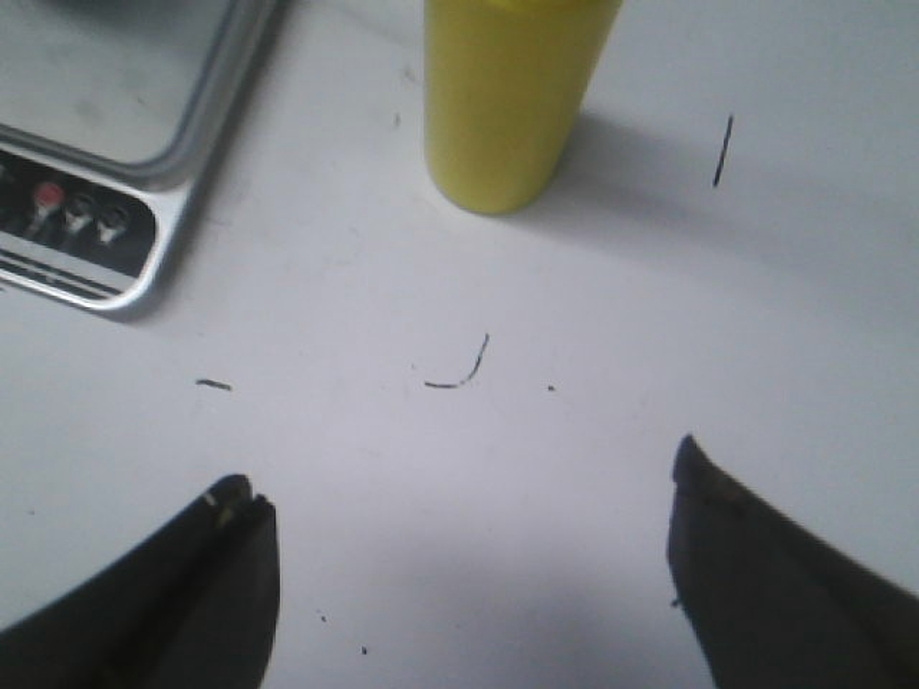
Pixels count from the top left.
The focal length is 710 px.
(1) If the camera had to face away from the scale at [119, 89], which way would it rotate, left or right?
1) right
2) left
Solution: 1
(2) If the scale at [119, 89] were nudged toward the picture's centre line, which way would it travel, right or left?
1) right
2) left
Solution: 1
